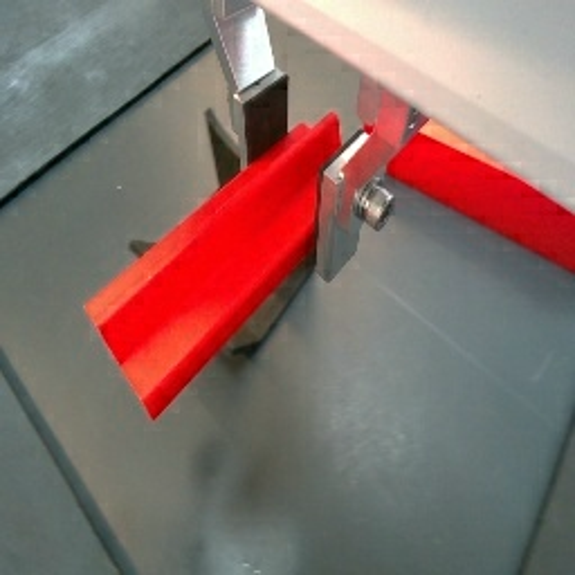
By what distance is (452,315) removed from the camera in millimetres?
294

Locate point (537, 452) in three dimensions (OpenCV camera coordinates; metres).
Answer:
(0.183, 0.088, 0.247)

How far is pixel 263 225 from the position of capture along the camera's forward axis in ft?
0.445

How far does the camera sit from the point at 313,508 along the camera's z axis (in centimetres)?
23.8

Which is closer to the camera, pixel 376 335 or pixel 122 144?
pixel 376 335

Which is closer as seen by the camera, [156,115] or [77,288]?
[77,288]

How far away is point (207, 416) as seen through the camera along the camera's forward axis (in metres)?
0.267

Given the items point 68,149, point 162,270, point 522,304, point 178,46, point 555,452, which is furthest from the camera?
point 178,46

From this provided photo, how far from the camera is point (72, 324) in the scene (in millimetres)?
305

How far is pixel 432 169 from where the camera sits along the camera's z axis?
33.0cm

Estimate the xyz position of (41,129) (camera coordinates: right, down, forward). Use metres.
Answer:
(-0.261, -0.129, 0.378)

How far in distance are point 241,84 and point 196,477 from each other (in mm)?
203

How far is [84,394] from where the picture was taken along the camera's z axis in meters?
0.278

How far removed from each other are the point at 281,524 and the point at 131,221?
0.256 metres

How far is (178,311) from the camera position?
0.118m

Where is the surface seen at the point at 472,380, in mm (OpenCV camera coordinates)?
(149, 55, 271)

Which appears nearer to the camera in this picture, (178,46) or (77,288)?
(77,288)

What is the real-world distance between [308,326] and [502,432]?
0.154 m

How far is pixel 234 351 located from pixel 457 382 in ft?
0.564

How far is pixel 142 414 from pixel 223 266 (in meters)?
0.185

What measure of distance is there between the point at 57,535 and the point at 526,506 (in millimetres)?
305

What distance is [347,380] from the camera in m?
0.275

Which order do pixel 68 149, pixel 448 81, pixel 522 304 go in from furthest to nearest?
pixel 68 149 → pixel 522 304 → pixel 448 81
